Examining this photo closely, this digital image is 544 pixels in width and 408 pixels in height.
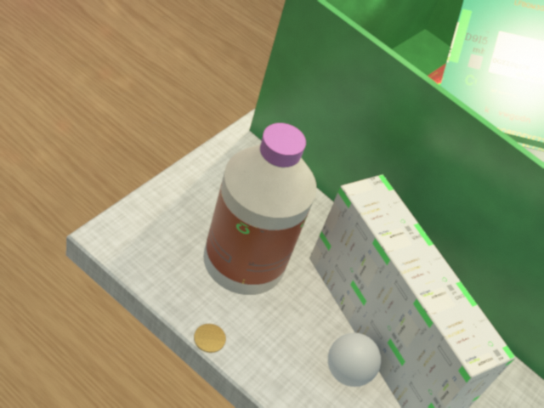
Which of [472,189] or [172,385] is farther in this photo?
[172,385]

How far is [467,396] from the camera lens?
54.6cm

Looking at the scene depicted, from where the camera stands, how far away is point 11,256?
1605 millimetres

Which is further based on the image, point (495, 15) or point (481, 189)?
point (495, 15)

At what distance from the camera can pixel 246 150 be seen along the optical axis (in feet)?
1.87

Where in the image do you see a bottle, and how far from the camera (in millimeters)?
[260, 212], 548 millimeters

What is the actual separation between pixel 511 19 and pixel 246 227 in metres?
0.30

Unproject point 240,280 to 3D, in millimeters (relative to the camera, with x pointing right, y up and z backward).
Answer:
(-24, -60, -610)

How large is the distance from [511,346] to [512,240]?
4.14 inches

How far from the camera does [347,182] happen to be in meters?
0.69

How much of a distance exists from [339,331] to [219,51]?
5.384 ft

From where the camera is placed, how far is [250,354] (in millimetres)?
591

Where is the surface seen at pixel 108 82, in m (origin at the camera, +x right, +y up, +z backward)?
(-0.417, 0.311, -1.992)

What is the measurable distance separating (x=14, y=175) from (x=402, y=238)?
4.425 feet

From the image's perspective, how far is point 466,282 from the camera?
0.64 m

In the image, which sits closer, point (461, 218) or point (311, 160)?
point (461, 218)

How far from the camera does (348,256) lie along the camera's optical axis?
60.4cm

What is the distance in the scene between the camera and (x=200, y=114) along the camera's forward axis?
1.99 meters

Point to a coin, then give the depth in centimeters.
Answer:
[209,337], 59.1 centimeters
